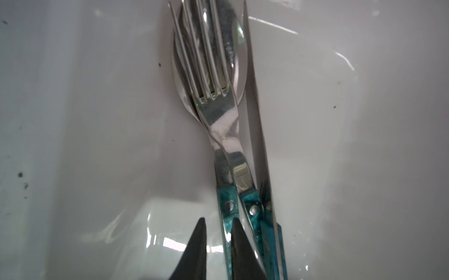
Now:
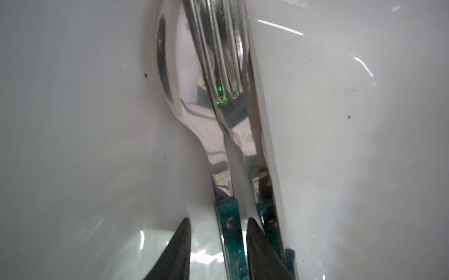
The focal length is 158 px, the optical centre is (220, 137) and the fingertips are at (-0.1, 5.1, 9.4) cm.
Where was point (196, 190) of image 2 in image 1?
[201, 170]
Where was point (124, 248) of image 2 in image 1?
[136, 221]
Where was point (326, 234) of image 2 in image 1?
[313, 210]
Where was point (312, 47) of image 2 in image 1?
[303, 43]
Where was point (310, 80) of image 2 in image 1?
[301, 72]
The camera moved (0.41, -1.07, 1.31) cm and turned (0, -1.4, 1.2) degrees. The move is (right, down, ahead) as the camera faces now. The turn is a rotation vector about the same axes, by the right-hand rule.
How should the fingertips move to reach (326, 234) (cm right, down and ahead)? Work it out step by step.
Same point in image 1: (313, 210)
Lens distortion: small
Corrected for the turn = (313, 210) rotated by (0, 1.4, -1.2) degrees = (320, 209)
Disparity in y = 209 - 234 = -25 px
Pixels from centre = 209 - 137 = 72 px
Depth = (focal length * move down - pixels from centre * move ahead) / disparity = (158 * (-1.07) - 72 * 1.31) / (-25) = (-169.06 - 94.32) / (-25) = -263.38 / (-25) = 10.5 cm
Right of the camera: about 7.0 cm
Down from the camera: about 6.0 cm
Offset = (right, down, depth) - fingertips = (7.0, 6.0, 10.5) - (-0.1, 5.1, 9.4) = (7.1, 0.9, 1.1) cm
Between the fingers? no
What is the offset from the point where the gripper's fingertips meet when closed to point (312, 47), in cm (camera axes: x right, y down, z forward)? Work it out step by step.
Same point in image 1: (303, 43)
Lens distortion: small
Corrected for the turn = (303, 43) rotated by (0, 1.4, -1.2) degrees = (306, 40)
Disparity in y = 40 - 47 = -7 px, too small to triangulate
Depth: about 8.7 cm
Right of the camera: about 5.0 cm
Down from the camera: about -4.6 cm
Offset = (right, down, depth) - fingertips = (5.0, -4.6, 8.7) - (-0.1, 5.1, 9.4) = (5.1, -9.7, -0.7) cm
Between the fingers? no
